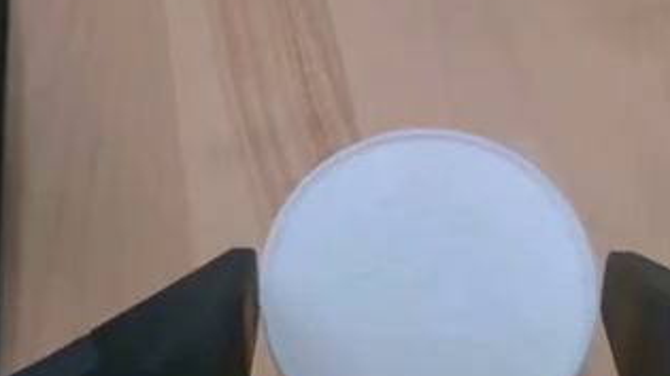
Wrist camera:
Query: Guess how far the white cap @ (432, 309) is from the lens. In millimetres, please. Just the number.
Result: 103
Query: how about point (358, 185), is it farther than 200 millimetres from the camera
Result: No.
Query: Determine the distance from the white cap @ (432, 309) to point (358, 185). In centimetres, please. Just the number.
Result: 2.3
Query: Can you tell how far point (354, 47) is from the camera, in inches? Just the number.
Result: 7.5
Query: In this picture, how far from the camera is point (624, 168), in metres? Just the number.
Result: 0.167
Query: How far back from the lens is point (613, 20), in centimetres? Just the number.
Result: 18.5
